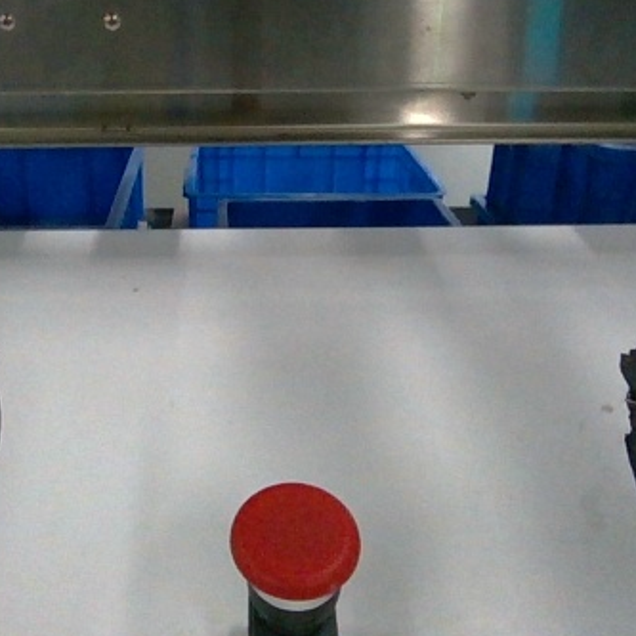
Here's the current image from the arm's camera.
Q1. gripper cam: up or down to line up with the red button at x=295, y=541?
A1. Down

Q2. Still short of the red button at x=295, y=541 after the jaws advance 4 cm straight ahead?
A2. Yes

